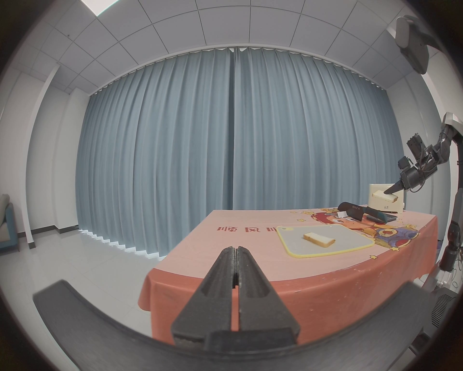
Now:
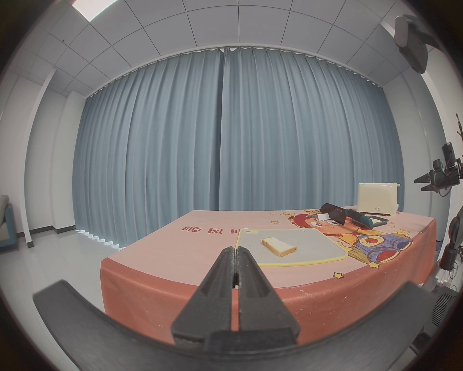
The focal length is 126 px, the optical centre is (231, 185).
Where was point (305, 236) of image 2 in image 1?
[334, 230]
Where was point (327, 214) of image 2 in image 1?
[345, 212]
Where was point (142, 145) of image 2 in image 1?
[152, 144]
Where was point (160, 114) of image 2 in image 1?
[171, 113]
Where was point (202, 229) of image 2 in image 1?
[238, 229]
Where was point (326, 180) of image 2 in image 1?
[334, 180]
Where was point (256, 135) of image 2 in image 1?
[269, 135]
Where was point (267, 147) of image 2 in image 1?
[279, 148]
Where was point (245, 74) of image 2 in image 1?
[256, 74]
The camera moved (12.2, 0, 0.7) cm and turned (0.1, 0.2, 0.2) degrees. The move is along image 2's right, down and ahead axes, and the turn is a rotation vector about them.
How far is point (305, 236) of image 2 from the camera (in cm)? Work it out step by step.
Same point in image 1: (334, 230)
Lens distortion: too large to triangulate
Depth ≈ 31.9 cm
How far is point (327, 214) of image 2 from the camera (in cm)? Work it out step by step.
Same point in image 1: (345, 212)
Lens distortion: too large to triangulate
Depth ≈ 45.6 cm
